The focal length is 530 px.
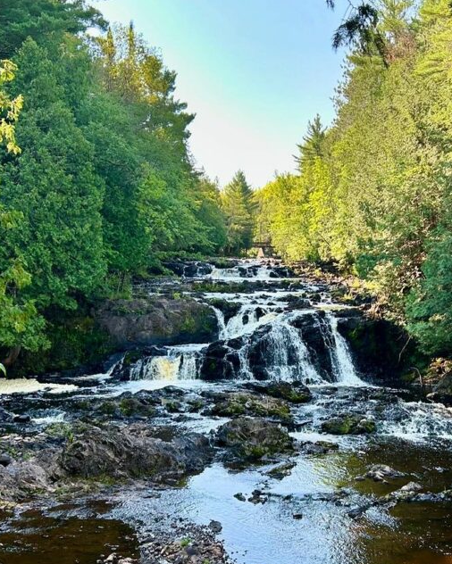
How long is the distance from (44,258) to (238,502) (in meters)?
11.3

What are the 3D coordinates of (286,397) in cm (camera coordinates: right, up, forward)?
(193, -369, 1661)

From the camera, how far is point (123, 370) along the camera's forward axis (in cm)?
1962

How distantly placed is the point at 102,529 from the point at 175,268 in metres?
27.2

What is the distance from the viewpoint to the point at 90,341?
69.6 feet

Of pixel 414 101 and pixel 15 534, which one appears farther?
pixel 414 101

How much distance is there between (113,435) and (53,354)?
375 inches

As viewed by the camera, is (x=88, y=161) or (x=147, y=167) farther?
(x=147, y=167)

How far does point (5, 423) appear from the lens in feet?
45.0

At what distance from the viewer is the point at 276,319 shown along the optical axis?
21.1 metres

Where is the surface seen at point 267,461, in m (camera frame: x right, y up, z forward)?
(0.94, -4.06, 11.69)

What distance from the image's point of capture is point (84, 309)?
21.9 meters

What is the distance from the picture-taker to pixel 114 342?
70.5ft

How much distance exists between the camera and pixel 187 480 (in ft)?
34.8

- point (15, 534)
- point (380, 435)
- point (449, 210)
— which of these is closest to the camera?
point (15, 534)

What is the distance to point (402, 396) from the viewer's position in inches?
657

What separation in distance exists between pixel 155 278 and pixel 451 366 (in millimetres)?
18133

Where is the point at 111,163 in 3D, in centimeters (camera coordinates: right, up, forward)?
(-454, 470, 2223)

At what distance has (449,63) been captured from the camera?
19.6 m

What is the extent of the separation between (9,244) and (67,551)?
11.9 m

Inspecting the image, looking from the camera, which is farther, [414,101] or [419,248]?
[414,101]

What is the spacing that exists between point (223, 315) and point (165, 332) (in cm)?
260

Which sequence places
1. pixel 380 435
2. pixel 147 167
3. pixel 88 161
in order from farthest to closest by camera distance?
1. pixel 147 167
2. pixel 88 161
3. pixel 380 435
